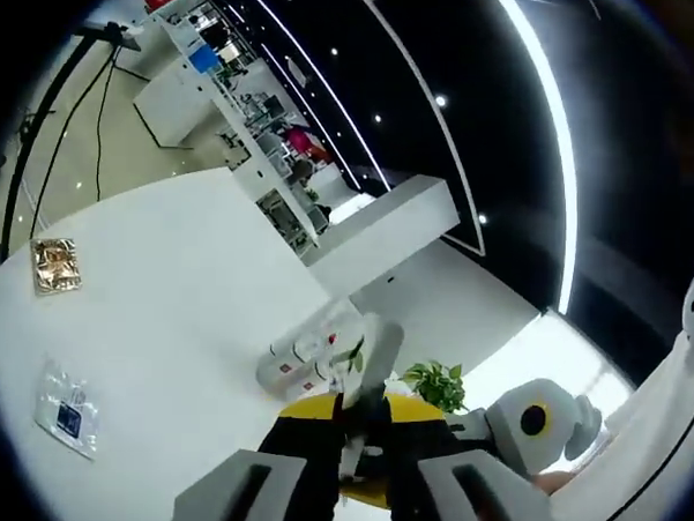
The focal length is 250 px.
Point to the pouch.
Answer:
(365, 371)

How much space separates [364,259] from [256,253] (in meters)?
2.413

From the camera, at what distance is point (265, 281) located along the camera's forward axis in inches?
24.40

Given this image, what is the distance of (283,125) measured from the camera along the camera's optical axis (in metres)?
4.667

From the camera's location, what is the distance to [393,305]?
11.494ft

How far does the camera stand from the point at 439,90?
213.0 centimetres

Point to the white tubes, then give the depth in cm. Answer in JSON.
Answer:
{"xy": [306, 354], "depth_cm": 33.8}

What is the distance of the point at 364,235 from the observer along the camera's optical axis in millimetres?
2940

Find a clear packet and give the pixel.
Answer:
(67, 409)

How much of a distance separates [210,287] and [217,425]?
0.239m

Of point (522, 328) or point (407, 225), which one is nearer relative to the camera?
point (522, 328)

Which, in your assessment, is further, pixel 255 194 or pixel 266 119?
pixel 266 119

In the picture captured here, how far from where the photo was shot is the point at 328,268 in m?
2.992

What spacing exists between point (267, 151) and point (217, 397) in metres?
3.984

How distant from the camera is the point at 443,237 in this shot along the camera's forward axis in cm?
413.6

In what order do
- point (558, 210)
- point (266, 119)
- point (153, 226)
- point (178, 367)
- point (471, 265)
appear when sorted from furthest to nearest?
point (266, 119), point (471, 265), point (558, 210), point (153, 226), point (178, 367)

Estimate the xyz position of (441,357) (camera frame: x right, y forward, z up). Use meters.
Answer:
(1.109, 2.549, -1.125)

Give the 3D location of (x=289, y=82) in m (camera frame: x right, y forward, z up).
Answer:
(-1.451, 4.697, 4.386)

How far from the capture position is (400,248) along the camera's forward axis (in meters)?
3.111

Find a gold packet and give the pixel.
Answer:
[56, 266]

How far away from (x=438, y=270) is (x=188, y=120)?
12.702 ft
